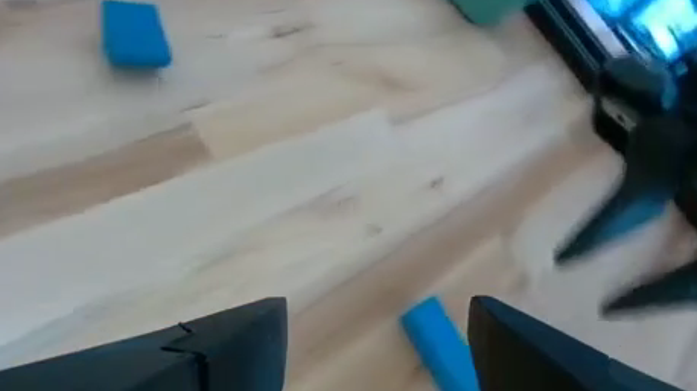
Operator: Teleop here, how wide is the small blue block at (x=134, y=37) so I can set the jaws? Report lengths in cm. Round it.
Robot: Close to 3 cm.
